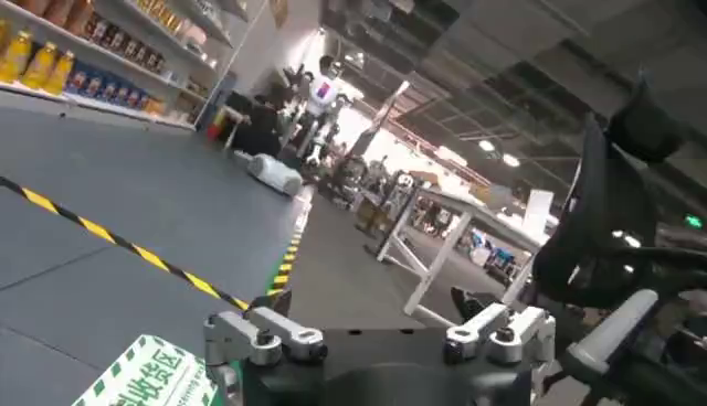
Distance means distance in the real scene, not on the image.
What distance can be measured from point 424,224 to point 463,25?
2.921 m

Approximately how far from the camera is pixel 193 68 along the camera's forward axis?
4.155m

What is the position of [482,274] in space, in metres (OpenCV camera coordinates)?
(2.111, 1.100, 6.014)

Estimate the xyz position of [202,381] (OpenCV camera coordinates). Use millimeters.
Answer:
(-365, 411, 849)

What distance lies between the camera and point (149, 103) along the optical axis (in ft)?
11.414

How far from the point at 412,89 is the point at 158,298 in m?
6.617

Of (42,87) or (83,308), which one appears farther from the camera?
(42,87)

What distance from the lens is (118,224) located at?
1.348m

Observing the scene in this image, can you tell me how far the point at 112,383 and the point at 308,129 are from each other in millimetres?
4600

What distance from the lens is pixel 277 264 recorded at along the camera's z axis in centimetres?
208.6

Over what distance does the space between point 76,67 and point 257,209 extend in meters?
1.537

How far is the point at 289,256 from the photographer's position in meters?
2.368

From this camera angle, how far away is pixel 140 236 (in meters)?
1.361

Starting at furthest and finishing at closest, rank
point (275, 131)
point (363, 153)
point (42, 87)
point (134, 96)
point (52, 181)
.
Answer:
point (363, 153)
point (275, 131)
point (134, 96)
point (42, 87)
point (52, 181)

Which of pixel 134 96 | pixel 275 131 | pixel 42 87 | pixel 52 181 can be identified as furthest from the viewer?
pixel 275 131

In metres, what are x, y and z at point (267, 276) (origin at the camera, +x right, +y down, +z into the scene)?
(-0.444, 0.343, 1.817)

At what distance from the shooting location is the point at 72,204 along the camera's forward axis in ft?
4.173

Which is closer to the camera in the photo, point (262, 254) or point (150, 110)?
point (262, 254)

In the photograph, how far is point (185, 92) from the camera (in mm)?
4123

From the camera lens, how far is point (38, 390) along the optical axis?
609 millimetres

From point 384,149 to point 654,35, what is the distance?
12.977ft

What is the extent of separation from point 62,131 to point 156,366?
1.815 metres

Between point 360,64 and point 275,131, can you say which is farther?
point 360,64
